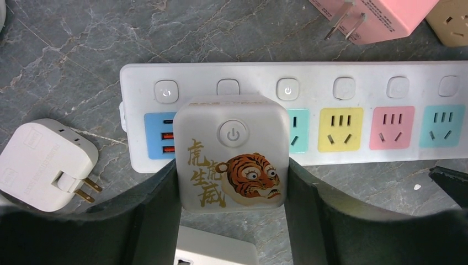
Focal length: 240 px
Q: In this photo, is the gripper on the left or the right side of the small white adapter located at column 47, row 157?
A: right
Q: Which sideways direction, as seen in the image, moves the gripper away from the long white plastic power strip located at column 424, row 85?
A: left
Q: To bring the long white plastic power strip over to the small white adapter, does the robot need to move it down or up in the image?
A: down
